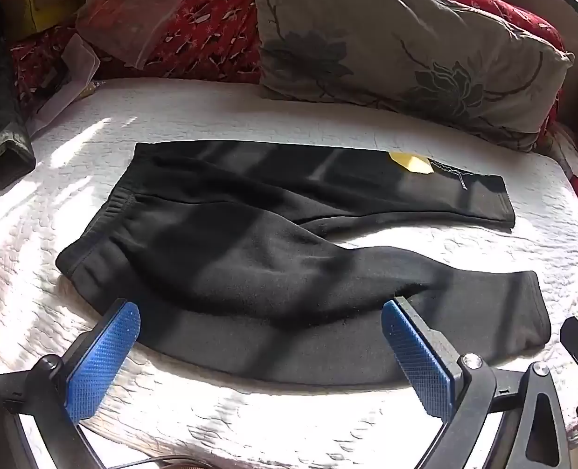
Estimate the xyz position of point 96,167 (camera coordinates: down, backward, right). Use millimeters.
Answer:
(-94, -339, -275)

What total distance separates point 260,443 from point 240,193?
0.25 metres

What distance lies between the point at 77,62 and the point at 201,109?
389mm

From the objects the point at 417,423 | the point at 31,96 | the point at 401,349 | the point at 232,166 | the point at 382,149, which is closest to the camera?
the point at 401,349

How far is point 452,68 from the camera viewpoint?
382 mm

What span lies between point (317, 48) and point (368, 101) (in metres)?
0.14

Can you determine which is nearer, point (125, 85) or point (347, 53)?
point (347, 53)

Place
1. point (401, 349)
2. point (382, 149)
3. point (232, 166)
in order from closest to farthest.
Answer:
point (401, 349) → point (232, 166) → point (382, 149)

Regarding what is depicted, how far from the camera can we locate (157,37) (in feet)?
1.58

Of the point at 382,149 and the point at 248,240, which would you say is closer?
the point at 248,240

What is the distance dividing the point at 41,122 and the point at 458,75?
842 millimetres

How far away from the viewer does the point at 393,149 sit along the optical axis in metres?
0.40

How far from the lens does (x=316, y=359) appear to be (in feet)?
0.72

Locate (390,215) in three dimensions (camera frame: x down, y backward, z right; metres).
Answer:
(-0.020, -0.304, 0.112)

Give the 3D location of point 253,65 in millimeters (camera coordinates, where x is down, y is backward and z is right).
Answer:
(-365, -546, -71)

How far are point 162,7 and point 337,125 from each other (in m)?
0.49

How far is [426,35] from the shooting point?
0.35 metres

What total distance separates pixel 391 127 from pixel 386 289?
1.037 feet

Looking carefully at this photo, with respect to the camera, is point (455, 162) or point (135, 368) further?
point (455, 162)

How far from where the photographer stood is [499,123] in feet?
1.44

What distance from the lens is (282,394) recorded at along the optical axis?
21.1cm

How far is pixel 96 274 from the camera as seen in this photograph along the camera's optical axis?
9.10 inches

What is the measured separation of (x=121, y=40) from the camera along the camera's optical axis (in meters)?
0.47
